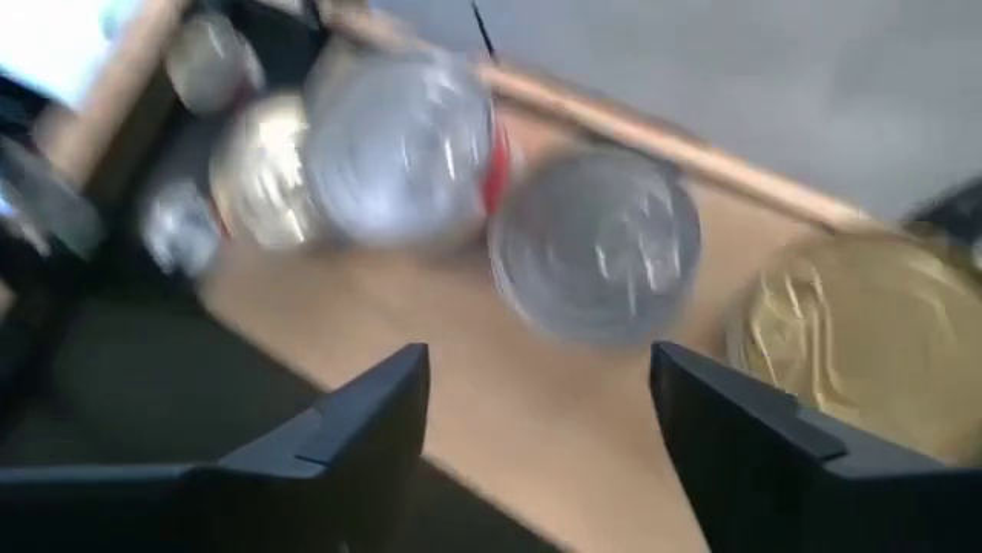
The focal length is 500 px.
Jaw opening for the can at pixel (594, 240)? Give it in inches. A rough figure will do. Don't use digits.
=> three inches
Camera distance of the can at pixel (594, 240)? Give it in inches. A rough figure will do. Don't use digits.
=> eight inches
